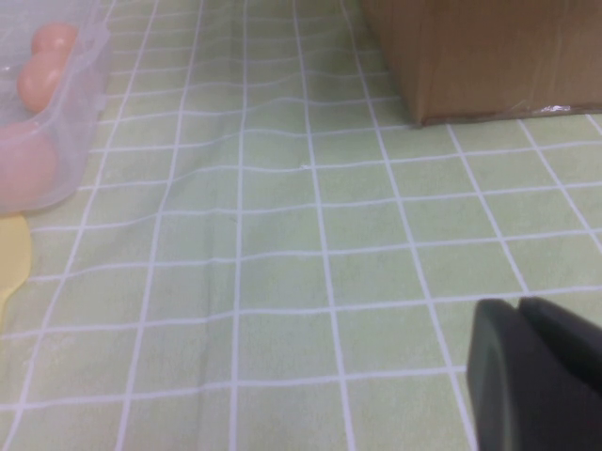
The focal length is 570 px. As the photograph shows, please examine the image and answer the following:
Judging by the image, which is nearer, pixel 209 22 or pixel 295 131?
pixel 295 131

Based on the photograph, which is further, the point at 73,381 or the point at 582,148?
the point at 582,148

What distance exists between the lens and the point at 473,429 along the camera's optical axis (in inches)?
9.05

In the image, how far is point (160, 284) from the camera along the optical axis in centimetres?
30.1

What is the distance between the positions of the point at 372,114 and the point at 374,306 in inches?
7.06

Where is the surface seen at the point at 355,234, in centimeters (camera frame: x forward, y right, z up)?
(31.9, 3.5, -0.1)

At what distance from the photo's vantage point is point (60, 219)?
349 millimetres

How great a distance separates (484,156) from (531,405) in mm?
309

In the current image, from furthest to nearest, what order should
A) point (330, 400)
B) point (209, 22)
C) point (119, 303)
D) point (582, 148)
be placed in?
1. point (209, 22)
2. point (582, 148)
3. point (119, 303)
4. point (330, 400)

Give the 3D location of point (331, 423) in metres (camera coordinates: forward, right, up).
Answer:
(0.236, 0.016, -0.079)

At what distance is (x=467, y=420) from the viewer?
233 millimetres

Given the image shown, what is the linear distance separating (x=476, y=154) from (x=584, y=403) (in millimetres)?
307

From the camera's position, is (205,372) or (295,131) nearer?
(205,372)

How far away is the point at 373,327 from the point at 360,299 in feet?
0.060

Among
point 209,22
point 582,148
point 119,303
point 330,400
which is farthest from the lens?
point 209,22

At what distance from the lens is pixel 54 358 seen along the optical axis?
0.271m

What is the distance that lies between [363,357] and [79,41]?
286 millimetres

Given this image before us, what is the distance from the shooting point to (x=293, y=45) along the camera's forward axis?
0.501 meters

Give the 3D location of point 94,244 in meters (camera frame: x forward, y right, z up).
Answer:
(0.329, -0.115, -0.007)

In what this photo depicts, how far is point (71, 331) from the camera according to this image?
0.283m

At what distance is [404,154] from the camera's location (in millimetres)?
371

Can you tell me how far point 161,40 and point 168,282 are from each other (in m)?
0.311

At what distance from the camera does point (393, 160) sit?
367 mm
